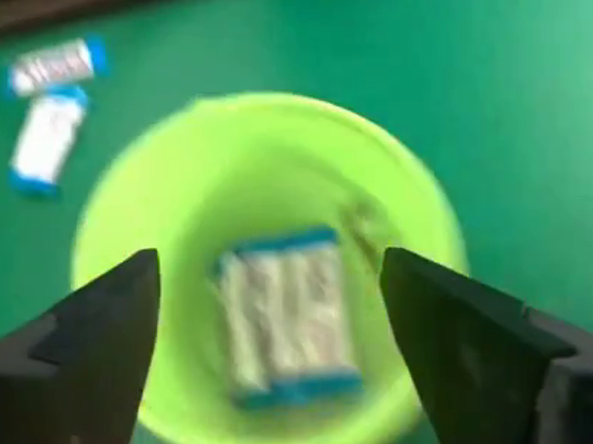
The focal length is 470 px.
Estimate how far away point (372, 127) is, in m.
0.197
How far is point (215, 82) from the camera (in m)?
0.380
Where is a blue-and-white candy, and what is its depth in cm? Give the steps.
Position in the image: (287, 316)
Endpoints: (273, 240), (301, 404)
Size in the image = √((301 - 273)² + (404 - 240)²) = 166 px
Physical size ≈ 9.0 cm
Depth = focal length · physical size / size in the image = 470 · 9.0 / 166 = 25.5 cm
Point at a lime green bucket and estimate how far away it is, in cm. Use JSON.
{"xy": [263, 173], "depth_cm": 25.4}
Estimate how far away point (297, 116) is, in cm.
21.5
